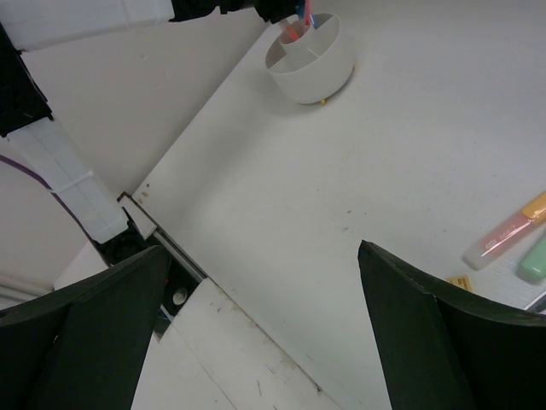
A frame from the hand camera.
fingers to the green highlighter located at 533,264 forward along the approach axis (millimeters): 88
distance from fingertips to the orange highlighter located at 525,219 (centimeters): 34.5
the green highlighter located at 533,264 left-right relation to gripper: right
